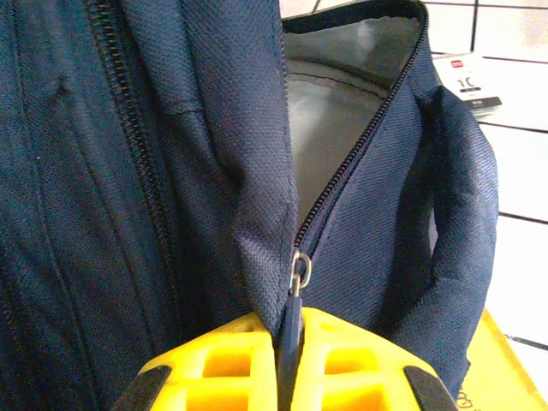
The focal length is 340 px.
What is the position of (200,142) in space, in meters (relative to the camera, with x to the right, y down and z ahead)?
(-0.019, -0.017, 0.088)

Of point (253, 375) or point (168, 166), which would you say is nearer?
point (253, 375)

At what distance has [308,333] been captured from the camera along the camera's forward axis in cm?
7.8

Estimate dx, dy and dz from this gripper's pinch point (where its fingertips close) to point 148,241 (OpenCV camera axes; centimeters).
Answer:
(-4.1, -2.3, 1.5)

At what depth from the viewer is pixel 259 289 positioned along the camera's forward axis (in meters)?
0.08

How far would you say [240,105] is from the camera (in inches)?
3.21

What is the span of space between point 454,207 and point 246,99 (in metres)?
0.10

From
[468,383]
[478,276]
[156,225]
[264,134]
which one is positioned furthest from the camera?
[468,383]

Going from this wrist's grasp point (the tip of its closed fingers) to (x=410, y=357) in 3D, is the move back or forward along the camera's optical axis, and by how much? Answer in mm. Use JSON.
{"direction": "back", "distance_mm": 26}

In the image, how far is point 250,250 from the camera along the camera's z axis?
0.256 feet

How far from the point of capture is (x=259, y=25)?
0.273 feet

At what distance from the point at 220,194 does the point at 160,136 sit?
25 mm

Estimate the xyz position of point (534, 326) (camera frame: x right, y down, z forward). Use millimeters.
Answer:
(184, 84, 235)

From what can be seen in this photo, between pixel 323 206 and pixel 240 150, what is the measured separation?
42 mm

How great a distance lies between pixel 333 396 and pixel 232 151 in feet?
0.18

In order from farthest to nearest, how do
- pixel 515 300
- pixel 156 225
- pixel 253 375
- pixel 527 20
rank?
pixel 527 20
pixel 515 300
pixel 156 225
pixel 253 375

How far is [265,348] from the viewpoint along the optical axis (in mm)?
71

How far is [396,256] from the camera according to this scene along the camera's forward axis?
0.14 meters

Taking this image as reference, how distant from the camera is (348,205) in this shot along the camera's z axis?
12.5 cm

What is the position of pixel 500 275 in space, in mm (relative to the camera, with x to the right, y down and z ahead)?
(174, 52, 255)

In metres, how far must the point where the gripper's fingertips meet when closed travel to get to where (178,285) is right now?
0.04

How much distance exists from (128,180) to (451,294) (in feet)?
0.39

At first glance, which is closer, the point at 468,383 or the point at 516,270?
the point at 468,383

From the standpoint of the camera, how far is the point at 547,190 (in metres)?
0.28

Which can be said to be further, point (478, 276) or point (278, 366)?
point (478, 276)

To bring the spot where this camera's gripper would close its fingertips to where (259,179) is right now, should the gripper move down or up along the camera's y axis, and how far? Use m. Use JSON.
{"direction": "up", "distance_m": 0.041}
